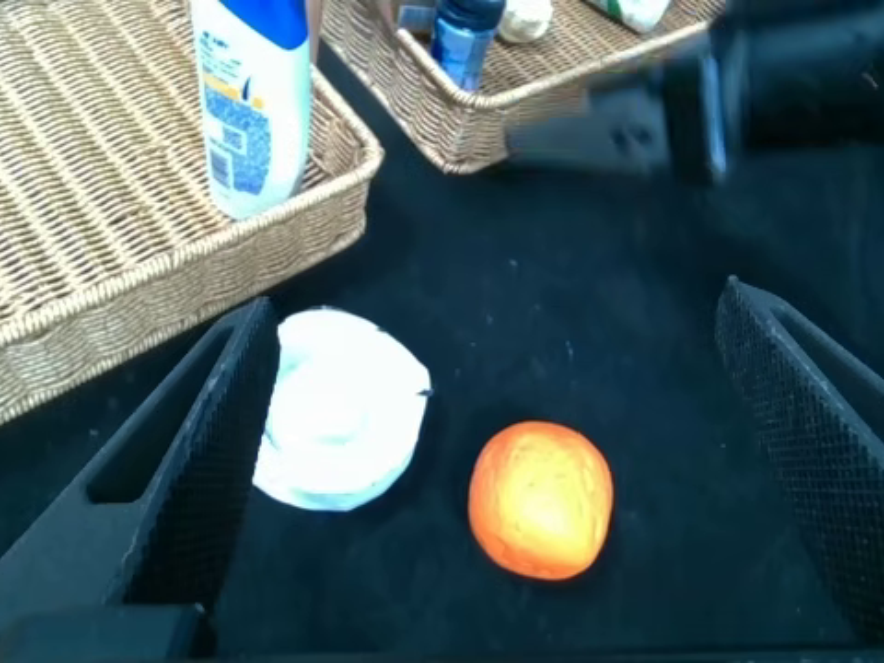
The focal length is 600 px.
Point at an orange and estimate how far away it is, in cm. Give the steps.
Position in the image: (544, 498)
Endpoints: (524, 575), (558, 424)
Size in the image = √((558 - 524)² + (575 - 424)²) = 155 px
Real size ≈ 7.3 cm
Depth = focal length · real size / size in the image = 600 · 7.3 / 155 = 28.3 cm
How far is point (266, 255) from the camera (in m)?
0.336
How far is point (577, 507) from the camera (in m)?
0.273
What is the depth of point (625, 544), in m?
0.336
